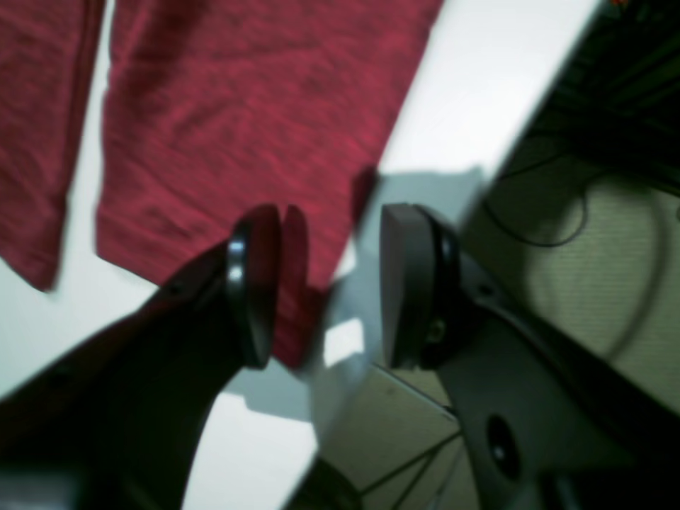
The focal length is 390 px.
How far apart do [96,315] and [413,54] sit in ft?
0.597

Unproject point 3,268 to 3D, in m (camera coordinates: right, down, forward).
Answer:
(-0.188, 0.008, 0.214)

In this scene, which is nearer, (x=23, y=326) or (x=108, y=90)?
(x=108, y=90)

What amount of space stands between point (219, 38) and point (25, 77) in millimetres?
107

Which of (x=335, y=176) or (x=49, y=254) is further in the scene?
(x=49, y=254)

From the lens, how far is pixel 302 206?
0.136 meters

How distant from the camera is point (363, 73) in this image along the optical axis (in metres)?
0.120

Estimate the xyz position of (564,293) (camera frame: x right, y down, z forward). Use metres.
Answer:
(0.442, 0.076, 0.752)

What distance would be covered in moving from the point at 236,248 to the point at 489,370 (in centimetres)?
5.8

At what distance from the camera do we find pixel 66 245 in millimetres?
186

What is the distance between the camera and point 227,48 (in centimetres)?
13.2

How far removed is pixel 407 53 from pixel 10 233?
0.702 feet

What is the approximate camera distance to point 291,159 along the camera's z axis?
0.445ft

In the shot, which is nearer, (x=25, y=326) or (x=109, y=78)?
(x=109, y=78)

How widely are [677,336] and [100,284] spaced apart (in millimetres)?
909

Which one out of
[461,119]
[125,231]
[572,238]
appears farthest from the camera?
[572,238]

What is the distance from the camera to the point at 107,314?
0.604ft

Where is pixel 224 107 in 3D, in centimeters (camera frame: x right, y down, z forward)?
(-4.1, -5.3, 13.9)

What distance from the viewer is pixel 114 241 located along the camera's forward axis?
6.66 inches

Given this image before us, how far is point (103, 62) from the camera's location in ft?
0.509

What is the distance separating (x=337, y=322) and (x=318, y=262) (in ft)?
0.073

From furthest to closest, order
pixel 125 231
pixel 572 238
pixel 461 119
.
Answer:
pixel 572 238
pixel 125 231
pixel 461 119

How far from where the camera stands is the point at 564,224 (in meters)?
0.730
